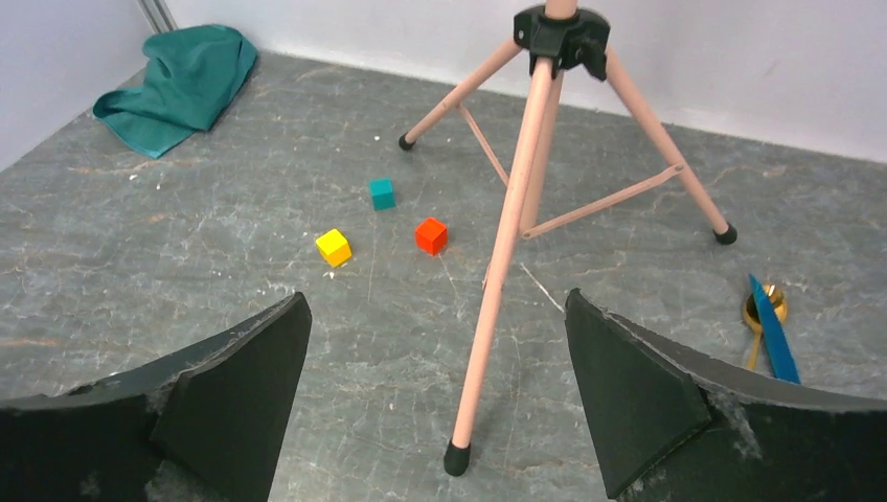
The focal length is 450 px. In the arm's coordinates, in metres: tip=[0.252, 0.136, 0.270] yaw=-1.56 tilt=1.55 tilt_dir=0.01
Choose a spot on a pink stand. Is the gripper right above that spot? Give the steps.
Pink stand: pixel (502, 241)
Spot straight below the gripper: (455, 475)
Offset right in the picture ~ 0.038 m
Offset up in the picture ~ 0.116 m
Picture right, in the arm's axes = (cos(yaw), sin(yaw)) = (cos(-1.56), sin(-1.56)) = (0.011, -1.000)
Picture up, in the arm's axes = (-sin(yaw), cos(yaw)) = (1.000, 0.011)
Move = offset right * picture right + offset up * picture up = 0.038 * (0.011, -1.000) + 0.116 * (1.000, 0.011) = (0.116, -0.037) m
Target = tip + move = (0.252, 0.136) + (0.116, -0.037) = (0.368, 0.099) m
Length of the move = sqrt(0.116**2 + (-0.037)**2) = 0.122 m
Lined up (within 0.02 m)? 0.122 >= 0.02, so no
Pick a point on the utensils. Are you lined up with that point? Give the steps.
Utensils: pixel (772, 329)
Spot straight below the gripper: (455, 475)
Offset right in the picture ~ 0.291 m
Offset up in the picture ~ 0.116 m
Picture right, in the arm's axes = (cos(yaw), sin(yaw)) = (cos(-1.56), sin(-1.56)) = (0.011, -1.000)
Picture up, in the arm's axes = (-sin(yaw), cos(yaw)) = (1.000, 0.011)
Move = offset right * picture right + offset up * picture up = 0.291 * (0.011, -1.000) + 0.116 * (1.000, 0.011) = (0.119, -0.290) m
Target = tip + move = (0.252, 0.136) + (0.119, -0.290) = (0.371, -0.154) m
Length of the move = sqrt(0.119**2 + (-0.290)**2) = 0.313 m
Lined up (within 0.02 m)? 0.313 >= 0.02, so no
